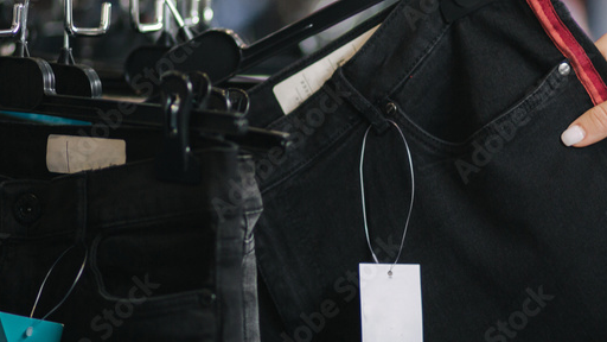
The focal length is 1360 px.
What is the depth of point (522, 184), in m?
0.95
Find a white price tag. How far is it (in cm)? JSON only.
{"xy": [391, 329], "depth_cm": 95.1}
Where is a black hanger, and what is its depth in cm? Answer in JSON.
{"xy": [453, 7], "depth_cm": 95.5}
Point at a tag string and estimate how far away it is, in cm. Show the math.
Pixel: (363, 194)
Endpoints: (389, 120), (391, 274)
Size in the image = sqrt((391 - 389)^2 + (274 - 120)^2) = 154 px
Actual size ≈ 11.0 cm
Depth = focal length * actual size / size in the image = 1360 * 11.0 / 154 = 97.1 cm
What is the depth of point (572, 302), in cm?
96.0
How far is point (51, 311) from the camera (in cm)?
90.4
